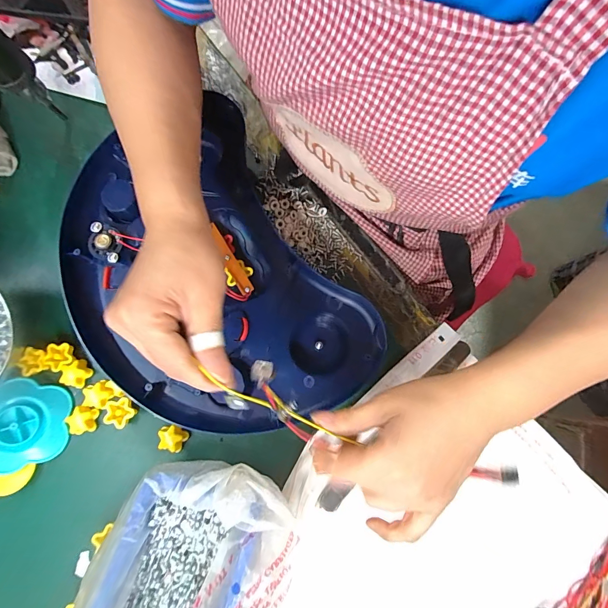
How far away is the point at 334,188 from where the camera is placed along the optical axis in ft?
1.040

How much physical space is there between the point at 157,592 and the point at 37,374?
0.216m

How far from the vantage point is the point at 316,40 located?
18.7 cm

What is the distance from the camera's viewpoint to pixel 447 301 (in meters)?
0.451

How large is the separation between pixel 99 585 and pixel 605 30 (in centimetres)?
41.0

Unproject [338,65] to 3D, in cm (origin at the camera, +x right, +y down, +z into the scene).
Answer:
(2.0, -12.8, 18.3)

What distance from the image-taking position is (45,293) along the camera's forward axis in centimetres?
37.5

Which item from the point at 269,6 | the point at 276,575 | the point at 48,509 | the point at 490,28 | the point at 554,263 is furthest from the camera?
the point at 554,263

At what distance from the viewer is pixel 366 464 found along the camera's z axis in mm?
215

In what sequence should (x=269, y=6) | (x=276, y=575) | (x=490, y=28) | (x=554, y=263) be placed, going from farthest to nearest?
(x=554, y=263)
(x=276, y=575)
(x=269, y=6)
(x=490, y=28)

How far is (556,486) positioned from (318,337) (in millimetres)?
257

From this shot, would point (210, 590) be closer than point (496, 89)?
No

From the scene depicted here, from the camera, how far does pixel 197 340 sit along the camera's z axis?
221 mm

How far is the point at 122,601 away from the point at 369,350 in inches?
10.21

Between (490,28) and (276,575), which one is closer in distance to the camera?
(490,28)

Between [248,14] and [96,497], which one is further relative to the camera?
[96,497]

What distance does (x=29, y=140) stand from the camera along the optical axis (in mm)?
402

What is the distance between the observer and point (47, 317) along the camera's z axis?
1.192ft

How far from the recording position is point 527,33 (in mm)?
134

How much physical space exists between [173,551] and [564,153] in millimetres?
381

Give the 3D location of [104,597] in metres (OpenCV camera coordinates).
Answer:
(-0.136, 0.200, 0.258)

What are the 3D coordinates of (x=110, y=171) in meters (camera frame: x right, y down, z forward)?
(-0.190, -0.132, 0.353)

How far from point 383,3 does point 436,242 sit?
25.5 centimetres
